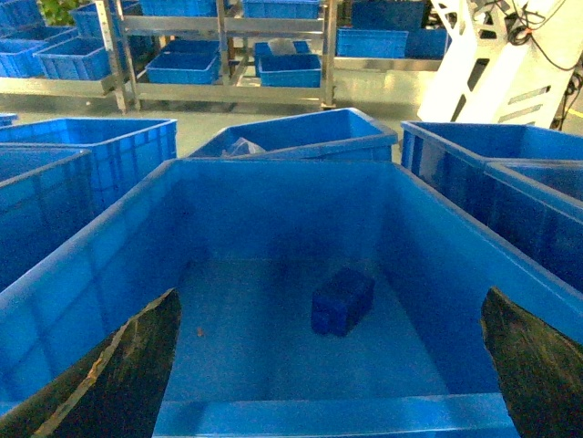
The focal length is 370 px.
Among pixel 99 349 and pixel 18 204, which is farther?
pixel 18 204

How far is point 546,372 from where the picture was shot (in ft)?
0.255

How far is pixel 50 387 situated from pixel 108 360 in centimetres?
1.0

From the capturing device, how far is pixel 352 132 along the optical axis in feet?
2.925

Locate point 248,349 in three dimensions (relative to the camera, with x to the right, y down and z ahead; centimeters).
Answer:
(-5.6, 13.4, 40.2)

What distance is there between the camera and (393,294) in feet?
1.593

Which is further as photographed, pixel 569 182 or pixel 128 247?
pixel 569 182

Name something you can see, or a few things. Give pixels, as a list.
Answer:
- large blue bin [274, 205]

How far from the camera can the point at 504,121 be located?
4.923 ft

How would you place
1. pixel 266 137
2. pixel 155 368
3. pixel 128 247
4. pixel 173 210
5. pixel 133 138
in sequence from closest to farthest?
pixel 155 368
pixel 128 247
pixel 173 210
pixel 133 138
pixel 266 137

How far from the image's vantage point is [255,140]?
0.969 m

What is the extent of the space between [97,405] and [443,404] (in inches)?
5.08

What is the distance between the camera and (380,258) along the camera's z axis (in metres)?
0.544

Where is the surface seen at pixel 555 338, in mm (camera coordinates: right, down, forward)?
(55, 24, 78)

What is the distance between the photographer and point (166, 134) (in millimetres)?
918

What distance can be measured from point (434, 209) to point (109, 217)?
0.304 meters

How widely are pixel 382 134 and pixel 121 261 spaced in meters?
0.402

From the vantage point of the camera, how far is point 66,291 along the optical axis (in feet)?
0.775
